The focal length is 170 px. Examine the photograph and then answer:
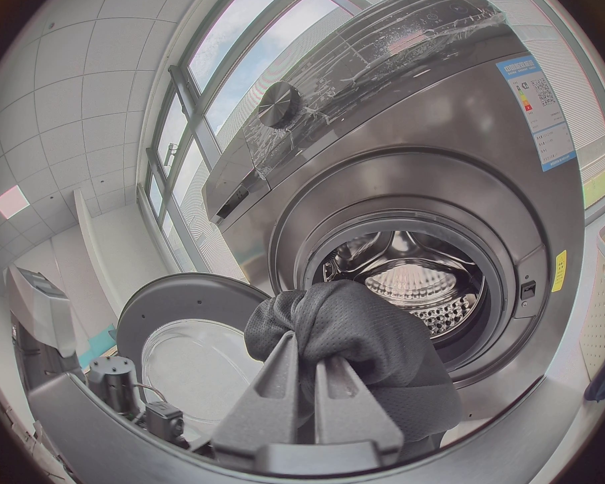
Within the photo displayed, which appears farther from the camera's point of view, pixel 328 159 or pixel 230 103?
pixel 230 103

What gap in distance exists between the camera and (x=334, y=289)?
0.286 feet

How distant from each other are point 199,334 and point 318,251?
0.875 ft

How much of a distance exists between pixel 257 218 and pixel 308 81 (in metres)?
0.219

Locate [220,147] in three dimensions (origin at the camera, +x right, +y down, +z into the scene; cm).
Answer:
(-75.1, -86.0, 136.4)

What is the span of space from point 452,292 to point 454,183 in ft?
1.519

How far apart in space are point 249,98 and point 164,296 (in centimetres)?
140.5

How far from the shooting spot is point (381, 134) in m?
0.148

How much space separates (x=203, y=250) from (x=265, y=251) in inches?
91.73

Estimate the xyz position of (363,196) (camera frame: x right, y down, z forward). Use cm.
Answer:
(7.3, -5.3, 19.5)

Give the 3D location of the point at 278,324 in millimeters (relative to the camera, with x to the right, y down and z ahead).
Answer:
(-14, 47, 94)

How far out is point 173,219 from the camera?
226.0 centimetres

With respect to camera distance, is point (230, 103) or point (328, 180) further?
point (230, 103)

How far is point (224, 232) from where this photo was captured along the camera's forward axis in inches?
14.76

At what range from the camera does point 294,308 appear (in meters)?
0.094

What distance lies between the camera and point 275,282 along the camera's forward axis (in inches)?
13.89

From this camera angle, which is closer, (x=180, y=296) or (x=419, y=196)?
(x=419, y=196)

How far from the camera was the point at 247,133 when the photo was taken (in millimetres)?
234

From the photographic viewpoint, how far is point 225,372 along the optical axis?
232 mm

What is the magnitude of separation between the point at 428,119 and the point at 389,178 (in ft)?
0.240

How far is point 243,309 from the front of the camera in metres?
0.303

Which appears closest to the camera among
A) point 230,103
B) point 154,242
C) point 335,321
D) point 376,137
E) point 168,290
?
point 335,321

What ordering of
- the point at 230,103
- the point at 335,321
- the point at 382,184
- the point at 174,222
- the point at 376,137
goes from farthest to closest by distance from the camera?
1. the point at 174,222
2. the point at 230,103
3. the point at 382,184
4. the point at 376,137
5. the point at 335,321
